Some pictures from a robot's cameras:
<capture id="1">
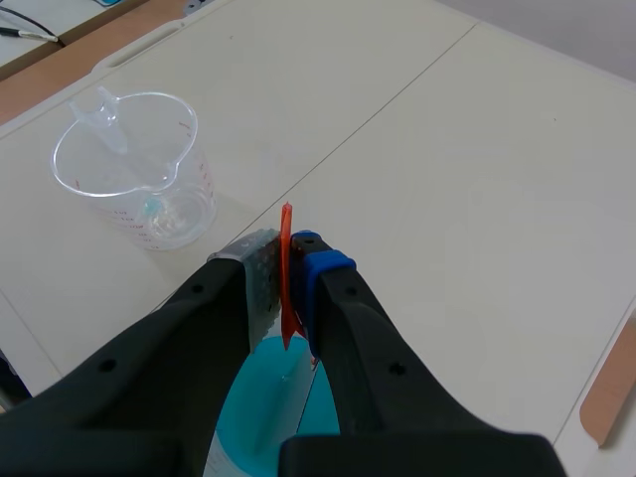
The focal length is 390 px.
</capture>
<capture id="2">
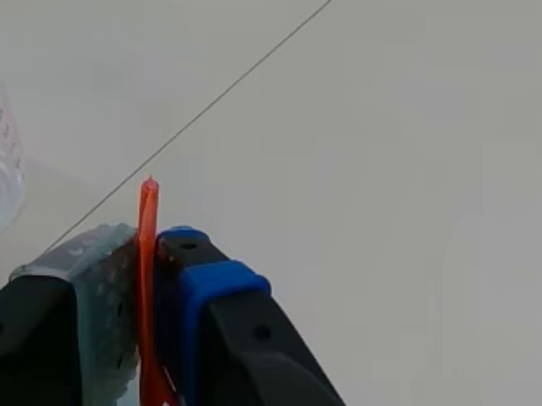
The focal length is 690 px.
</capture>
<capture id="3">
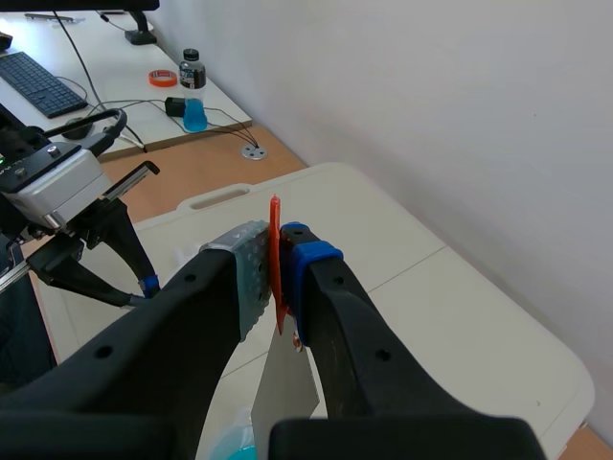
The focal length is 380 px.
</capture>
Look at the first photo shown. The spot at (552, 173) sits 0.337 m from the camera.
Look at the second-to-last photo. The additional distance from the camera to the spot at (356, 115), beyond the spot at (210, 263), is 0.245 m.
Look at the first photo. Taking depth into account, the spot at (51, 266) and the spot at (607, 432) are 0.418 m apart.
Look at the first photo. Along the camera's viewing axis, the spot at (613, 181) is 0.331 m out.
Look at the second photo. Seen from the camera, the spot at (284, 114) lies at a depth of 0.352 m.
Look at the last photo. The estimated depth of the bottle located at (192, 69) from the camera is 0.983 m.
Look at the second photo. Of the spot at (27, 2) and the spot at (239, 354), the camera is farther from the spot at (27, 2).
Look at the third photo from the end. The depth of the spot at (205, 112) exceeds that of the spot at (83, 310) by 0.098 m.
